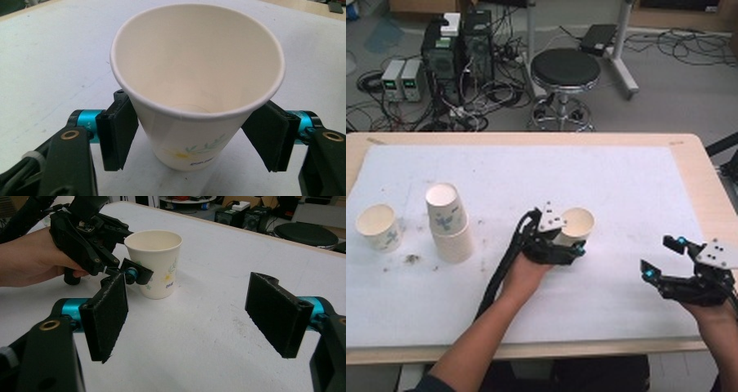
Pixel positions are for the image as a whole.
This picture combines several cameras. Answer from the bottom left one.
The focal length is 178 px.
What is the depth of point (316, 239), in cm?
91.5
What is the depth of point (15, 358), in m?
0.063
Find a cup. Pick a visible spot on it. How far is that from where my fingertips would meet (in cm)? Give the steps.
Where the fingertips would meet: at (186, 304), depth ~ 11.2 cm
Cup: at (157, 264), depth ~ 22.0 cm
Forward = object depth - fingertip depth = 22.0 - 11.2 = 10.8 cm
Right of the fingertips ~ -2.7 cm
Down from the fingertips ~ -4.2 cm
Distance = sqrt(forward**2 + right**2 + down**2) = sqrt(10.8**2 + (-2.7)**2 + (-4.2)**2) = 11.9 cm
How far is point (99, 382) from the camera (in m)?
0.171
